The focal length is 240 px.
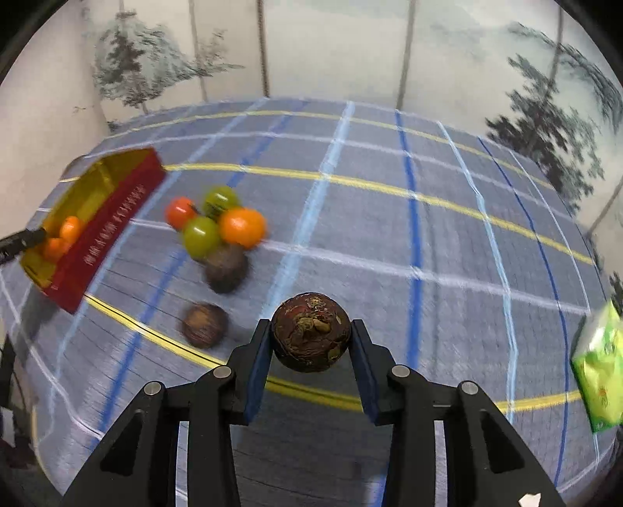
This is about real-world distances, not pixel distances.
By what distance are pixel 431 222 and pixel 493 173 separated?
239 millimetres

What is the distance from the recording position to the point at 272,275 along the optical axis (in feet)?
0.617

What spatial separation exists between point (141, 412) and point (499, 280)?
275 millimetres

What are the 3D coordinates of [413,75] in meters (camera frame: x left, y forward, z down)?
(-0.346, 0.549, -0.628)

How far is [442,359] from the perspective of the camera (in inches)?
5.69

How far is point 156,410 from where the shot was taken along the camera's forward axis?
0.172 ft

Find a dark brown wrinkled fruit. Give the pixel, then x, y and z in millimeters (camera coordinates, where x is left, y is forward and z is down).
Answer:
(310, 332), at (-1, 102, 29)

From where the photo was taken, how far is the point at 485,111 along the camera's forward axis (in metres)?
0.502

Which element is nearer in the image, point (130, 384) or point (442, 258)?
point (130, 384)

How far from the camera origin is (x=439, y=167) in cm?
29.0

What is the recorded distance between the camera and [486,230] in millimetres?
219

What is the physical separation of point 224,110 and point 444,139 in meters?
0.470

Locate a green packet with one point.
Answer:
[600, 367]

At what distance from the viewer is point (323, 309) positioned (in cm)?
11.0

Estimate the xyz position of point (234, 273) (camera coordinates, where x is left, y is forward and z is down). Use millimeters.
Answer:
(53, 164, 6)

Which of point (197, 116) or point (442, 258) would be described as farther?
point (197, 116)

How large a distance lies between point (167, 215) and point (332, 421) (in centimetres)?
22.9

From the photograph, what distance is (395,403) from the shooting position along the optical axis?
64 millimetres
